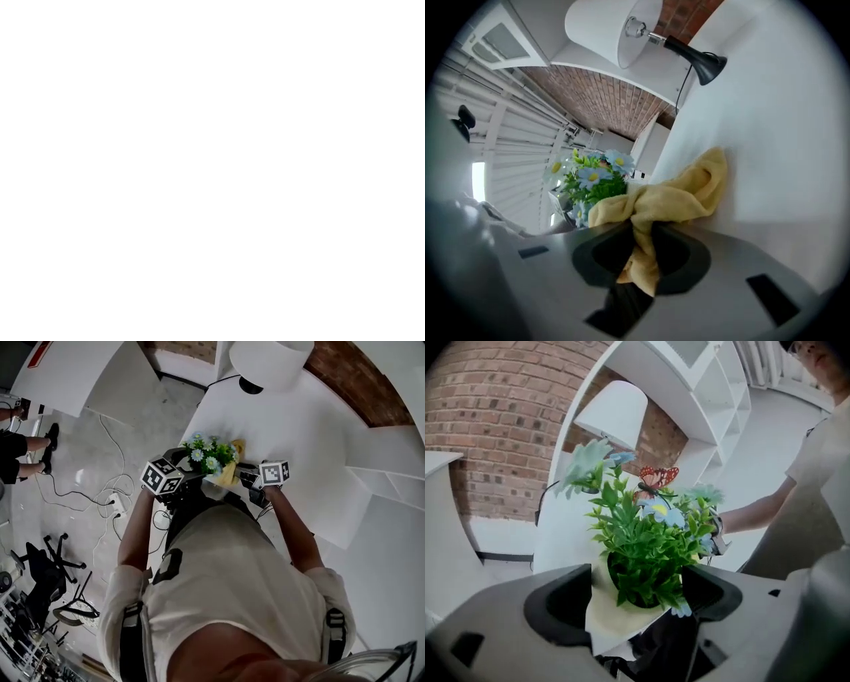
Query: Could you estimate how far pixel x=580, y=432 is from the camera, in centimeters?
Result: ~43.8 cm
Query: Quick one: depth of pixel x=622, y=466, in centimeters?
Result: ~66.6 cm
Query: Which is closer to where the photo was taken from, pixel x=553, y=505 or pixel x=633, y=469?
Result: pixel x=553, y=505
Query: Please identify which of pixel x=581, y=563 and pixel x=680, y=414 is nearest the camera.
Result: pixel x=581, y=563
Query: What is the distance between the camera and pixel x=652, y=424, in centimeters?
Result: ~58.2 cm
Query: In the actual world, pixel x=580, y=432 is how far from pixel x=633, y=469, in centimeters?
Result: ~39.4 cm
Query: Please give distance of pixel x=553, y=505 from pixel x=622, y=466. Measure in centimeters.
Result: ~52.2 cm
